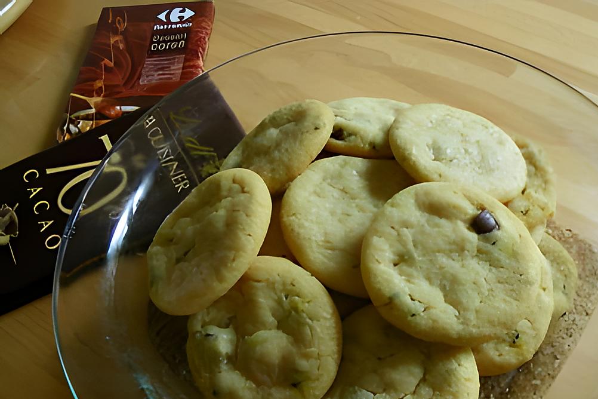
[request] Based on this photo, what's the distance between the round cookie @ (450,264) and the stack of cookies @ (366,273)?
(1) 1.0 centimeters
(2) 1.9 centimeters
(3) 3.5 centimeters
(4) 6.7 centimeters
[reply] 3
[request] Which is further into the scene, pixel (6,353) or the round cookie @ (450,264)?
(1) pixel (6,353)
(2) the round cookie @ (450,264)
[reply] 1
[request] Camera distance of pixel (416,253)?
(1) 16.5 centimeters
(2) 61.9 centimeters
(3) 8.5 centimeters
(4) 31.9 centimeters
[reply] 4
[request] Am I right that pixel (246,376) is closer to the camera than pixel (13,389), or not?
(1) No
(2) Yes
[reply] 2
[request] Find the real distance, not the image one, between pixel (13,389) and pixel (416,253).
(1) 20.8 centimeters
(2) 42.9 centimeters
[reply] 1
